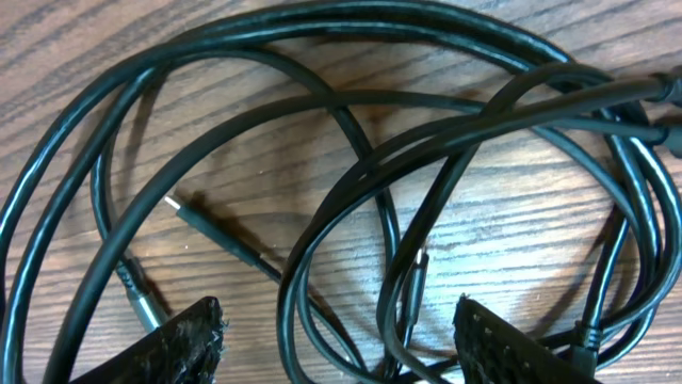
In the comparison between the surface at (41, 19) and the surface at (129, 259), the closer to the camera is the surface at (41, 19).
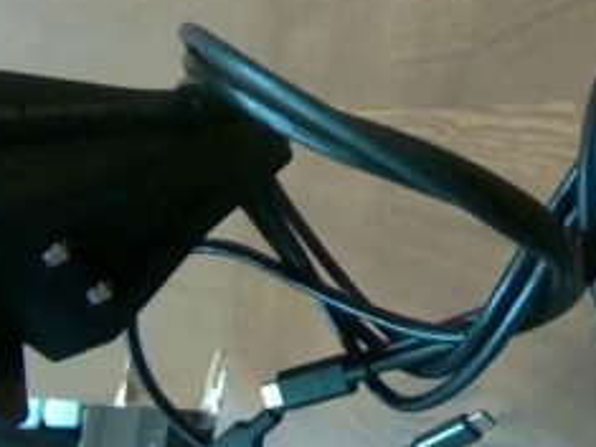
In the comparison between the surface at (417, 214) and the surface at (29, 298), the closer to the camera is the surface at (29, 298).
